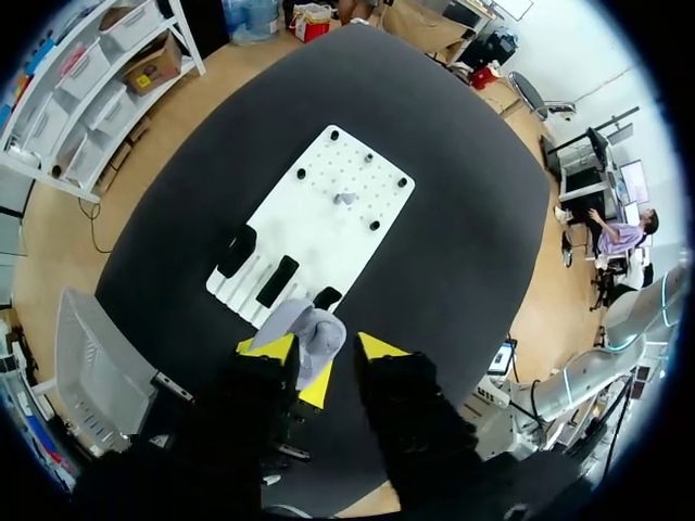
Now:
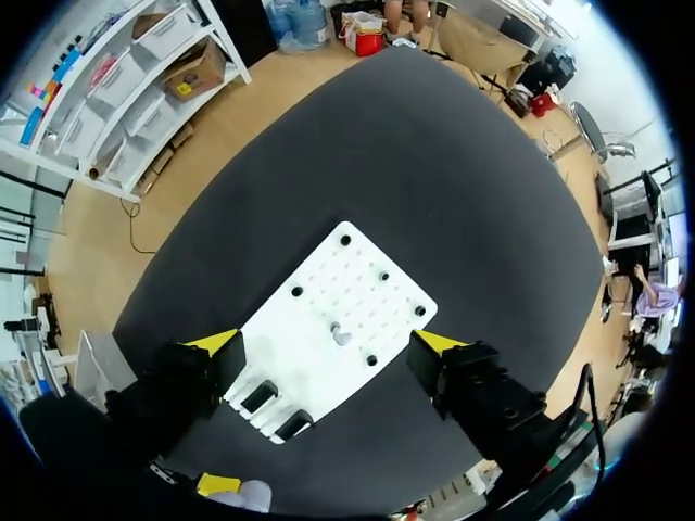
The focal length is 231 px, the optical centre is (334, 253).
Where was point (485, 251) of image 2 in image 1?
[441, 147]
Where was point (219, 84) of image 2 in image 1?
[176, 75]
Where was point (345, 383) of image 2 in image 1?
[355, 254]
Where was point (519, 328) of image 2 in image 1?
[485, 208]
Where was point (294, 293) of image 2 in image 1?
[299, 175]
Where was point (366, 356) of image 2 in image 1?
[369, 223]
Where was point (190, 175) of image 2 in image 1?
[150, 165]
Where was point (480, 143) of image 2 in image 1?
[423, 83]
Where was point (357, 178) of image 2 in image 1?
[336, 101]
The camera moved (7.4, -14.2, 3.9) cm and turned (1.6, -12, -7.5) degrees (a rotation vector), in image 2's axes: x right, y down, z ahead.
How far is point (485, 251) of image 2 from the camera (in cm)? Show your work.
Same point in image 1: (441, 147)
Lens distortion: too large to triangulate
Estimated depth ≈ 25.8 cm
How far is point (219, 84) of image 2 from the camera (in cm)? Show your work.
Same point in image 1: (176, 75)
Lens distortion: too large to triangulate
Estimated depth ≈ 98.8 cm
